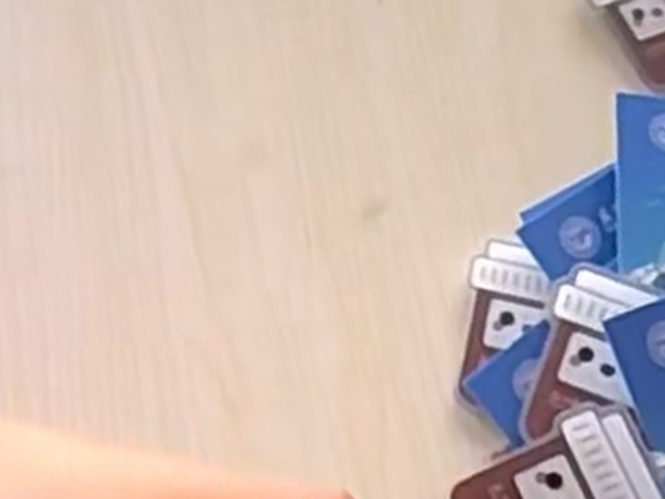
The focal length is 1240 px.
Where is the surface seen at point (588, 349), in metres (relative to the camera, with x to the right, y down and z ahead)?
(0.068, 0.026, 0.334)

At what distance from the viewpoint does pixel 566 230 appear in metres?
0.359

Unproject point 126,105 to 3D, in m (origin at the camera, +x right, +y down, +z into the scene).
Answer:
(-0.065, -0.046, 0.394)

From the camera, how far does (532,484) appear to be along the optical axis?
1.051 ft

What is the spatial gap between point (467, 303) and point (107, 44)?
0.147 m

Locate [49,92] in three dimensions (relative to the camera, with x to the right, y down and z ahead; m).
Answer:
(-0.089, -0.050, 0.393)

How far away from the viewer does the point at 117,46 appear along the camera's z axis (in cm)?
40.7

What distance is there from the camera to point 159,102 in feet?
1.294

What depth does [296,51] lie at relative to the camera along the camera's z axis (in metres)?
0.405

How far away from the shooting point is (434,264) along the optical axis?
0.365 meters

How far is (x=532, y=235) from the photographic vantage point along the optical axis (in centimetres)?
36.0

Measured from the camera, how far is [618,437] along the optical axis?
12.58 inches

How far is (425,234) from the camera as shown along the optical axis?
37.0cm

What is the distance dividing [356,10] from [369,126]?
0.046 m
